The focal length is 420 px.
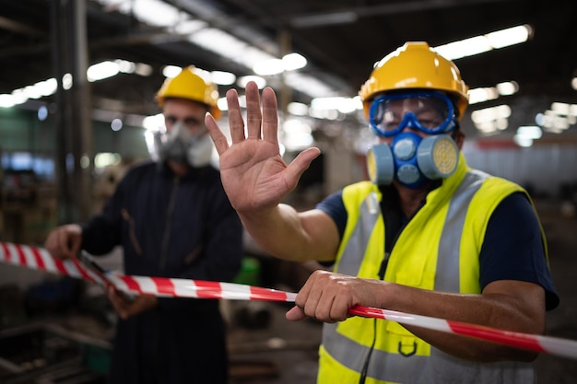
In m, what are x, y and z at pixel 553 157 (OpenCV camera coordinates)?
(13.04, -1.72, 20.89)

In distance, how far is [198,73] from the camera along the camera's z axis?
114 inches

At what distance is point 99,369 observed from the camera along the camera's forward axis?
373cm

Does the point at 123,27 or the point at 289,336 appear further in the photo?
the point at 123,27

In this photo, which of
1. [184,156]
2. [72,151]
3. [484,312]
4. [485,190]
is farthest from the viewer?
[72,151]

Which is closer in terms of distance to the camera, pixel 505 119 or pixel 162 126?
pixel 162 126

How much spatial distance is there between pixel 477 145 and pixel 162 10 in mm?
17809

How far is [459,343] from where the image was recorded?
1244mm

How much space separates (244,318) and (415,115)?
4918 millimetres

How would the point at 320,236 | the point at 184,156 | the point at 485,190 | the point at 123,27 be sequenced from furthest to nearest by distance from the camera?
the point at 123,27, the point at 184,156, the point at 320,236, the point at 485,190

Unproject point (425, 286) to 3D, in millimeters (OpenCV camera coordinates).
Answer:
(485, 337, 1506)

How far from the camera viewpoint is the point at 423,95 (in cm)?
177

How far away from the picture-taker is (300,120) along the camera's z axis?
21844 millimetres

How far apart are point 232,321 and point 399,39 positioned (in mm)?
7793

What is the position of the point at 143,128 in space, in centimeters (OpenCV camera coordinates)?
(-891, -391, 2608)

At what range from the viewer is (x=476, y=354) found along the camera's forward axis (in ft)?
4.17

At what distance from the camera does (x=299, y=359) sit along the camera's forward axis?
199 inches

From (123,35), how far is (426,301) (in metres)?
8.83

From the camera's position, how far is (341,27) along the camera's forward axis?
984cm

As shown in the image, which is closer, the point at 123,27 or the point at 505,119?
the point at 123,27

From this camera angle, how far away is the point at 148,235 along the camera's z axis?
8.34 feet

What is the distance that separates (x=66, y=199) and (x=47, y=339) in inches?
83.5

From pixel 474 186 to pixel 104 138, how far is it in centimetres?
2500
